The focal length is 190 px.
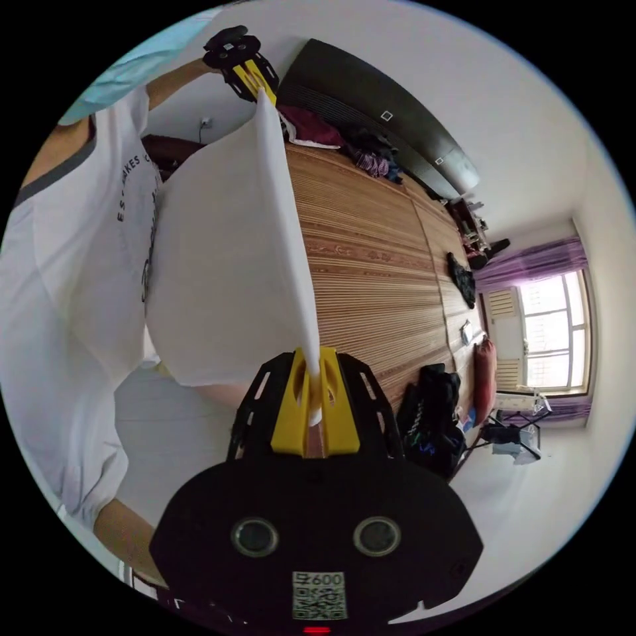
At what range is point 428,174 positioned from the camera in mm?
1587

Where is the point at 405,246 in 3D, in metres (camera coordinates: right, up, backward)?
(0.654, 0.570, -1.186)

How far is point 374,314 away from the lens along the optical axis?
957mm

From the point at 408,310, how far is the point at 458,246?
1725mm

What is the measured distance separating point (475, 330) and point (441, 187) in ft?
6.35

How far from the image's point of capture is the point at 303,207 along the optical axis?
2.759ft

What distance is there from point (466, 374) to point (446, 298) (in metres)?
0.74

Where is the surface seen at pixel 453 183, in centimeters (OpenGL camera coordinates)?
(190.7, 194.4, -167.5)

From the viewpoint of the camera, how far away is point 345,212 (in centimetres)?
96.6

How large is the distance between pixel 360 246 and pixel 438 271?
0.93 m

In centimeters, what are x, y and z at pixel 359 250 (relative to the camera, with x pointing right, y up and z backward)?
(25.0, 41.9, -96.8)

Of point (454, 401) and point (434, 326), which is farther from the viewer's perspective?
point (434, 326)

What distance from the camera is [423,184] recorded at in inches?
69.04

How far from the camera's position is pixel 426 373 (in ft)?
3.44

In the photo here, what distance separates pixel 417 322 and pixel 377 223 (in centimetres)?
70.1

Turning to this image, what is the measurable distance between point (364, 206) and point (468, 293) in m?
1.57

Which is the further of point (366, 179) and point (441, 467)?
point (366, 179)

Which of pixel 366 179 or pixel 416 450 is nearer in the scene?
pixel 416 450

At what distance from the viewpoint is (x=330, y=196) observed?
3.061 feet

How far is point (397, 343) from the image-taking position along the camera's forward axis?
1.01 meters

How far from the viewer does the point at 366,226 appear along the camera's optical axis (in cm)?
102.9
